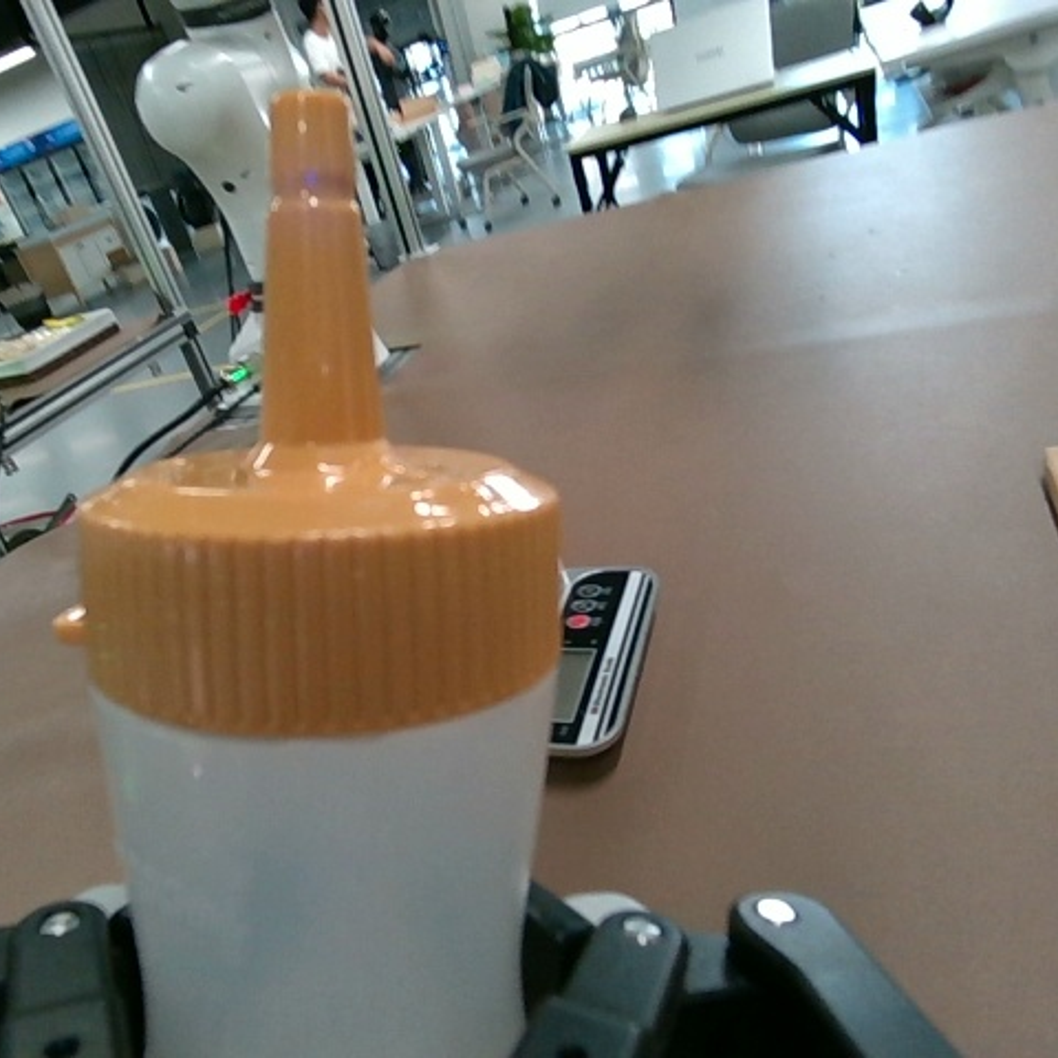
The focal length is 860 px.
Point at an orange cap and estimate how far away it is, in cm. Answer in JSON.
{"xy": [318, 583], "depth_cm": 7.2}
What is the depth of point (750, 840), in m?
0.345
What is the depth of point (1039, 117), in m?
1.165
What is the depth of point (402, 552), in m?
0.074
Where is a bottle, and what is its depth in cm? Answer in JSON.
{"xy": [318, 629], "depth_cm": 7.2}
